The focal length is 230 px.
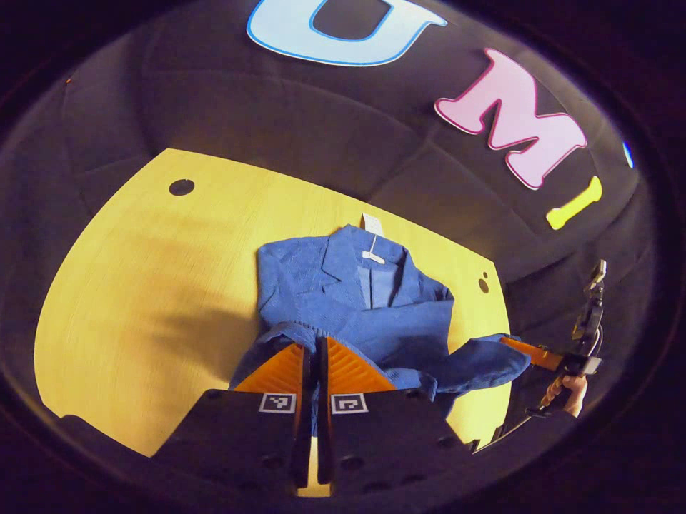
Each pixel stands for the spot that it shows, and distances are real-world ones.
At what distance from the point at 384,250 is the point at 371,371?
1.334ft

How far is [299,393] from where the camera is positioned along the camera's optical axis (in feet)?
0.261

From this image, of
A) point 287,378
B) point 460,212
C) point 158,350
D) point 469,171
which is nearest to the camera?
point 287,378

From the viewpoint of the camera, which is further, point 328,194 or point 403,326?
point 328,194

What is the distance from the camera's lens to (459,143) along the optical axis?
365 mm

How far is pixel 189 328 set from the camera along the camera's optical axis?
26.6cm

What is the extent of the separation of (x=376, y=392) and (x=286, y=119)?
1.493 feet

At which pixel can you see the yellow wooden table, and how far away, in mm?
[142, 286], 260 mm

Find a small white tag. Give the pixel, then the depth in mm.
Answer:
(370, 223), 539 mm

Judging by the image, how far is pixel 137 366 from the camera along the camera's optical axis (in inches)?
7.49

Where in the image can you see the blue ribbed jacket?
[356, 313]

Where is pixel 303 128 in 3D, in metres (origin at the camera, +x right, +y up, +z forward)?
(-0.066, 0.275, 0.365)

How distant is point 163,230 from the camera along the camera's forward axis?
32.7cm

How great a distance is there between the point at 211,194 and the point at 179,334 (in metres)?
0.330

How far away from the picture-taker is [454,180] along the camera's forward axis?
454mm

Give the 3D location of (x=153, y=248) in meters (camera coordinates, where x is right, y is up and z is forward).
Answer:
(-0.329, 0.020, 0.300)

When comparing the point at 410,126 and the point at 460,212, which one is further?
the point at 460,212

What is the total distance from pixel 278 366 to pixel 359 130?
1.412 feet

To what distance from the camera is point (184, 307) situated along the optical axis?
28.0 cm

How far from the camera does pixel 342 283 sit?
0.413 meters
